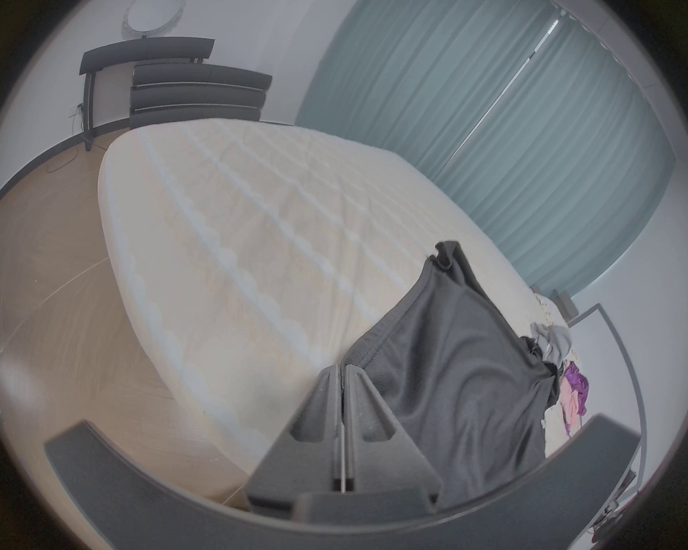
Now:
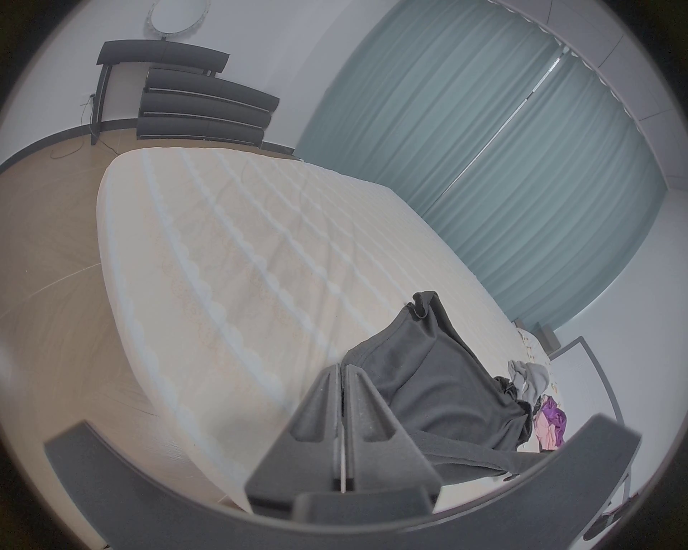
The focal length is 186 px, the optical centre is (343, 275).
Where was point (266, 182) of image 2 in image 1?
[269, 143]
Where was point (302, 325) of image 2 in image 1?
[323, 270]
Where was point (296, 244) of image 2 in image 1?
[308, 195]
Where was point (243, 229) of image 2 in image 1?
[250, 182]
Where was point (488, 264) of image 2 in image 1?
[502, 230]
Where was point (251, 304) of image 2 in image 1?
[264, 249]
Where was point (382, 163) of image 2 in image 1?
[386, 130]
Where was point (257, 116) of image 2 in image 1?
[251, 96]
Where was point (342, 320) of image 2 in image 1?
[365, 266]
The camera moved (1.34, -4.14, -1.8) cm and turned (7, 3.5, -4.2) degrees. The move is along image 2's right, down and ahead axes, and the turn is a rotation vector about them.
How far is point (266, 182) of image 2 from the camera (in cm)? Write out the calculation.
Match in image 1: (269, 143)
Lens distortion: too large to triangulate
Estimated depth ≈ 35.2 cm
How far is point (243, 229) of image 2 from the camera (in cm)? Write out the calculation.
Match in image 1: (250, 182)
Lens distortion: too large to triangulate
Estimated depth ≈ 23.9 cm
